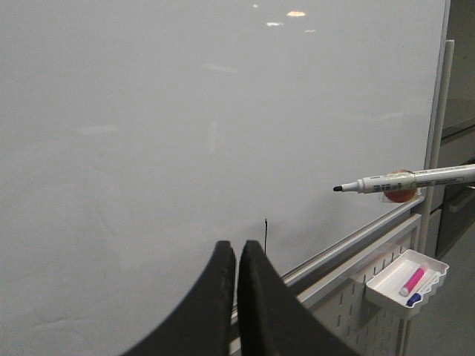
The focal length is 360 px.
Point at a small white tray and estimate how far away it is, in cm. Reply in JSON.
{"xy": [404, 280], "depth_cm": 67.9}
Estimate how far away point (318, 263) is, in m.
0.50
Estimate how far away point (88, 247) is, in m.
0.28
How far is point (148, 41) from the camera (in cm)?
28.6
